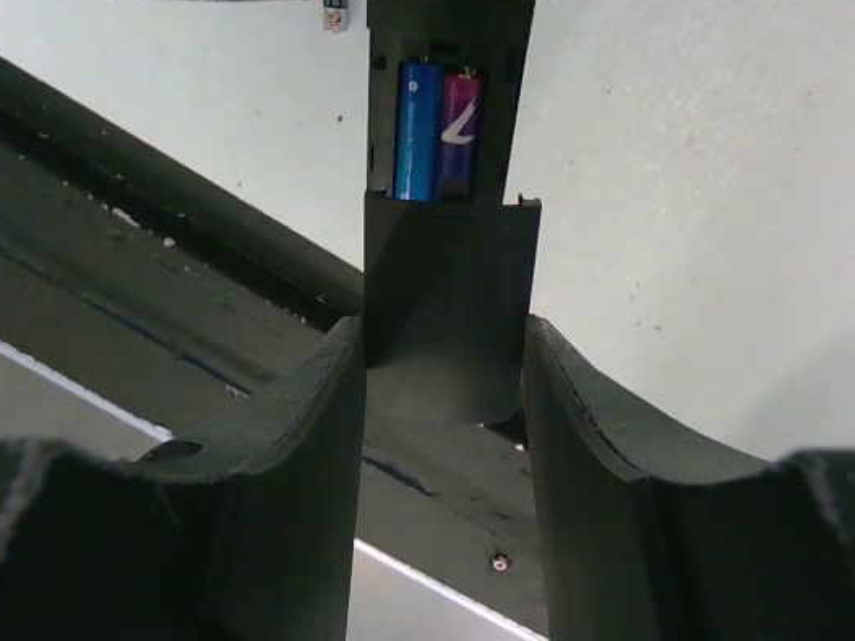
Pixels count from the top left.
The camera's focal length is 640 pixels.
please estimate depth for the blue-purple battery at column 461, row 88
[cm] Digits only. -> 13.8
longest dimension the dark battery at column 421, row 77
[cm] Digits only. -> 2.9
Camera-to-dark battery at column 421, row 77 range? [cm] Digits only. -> 13.6
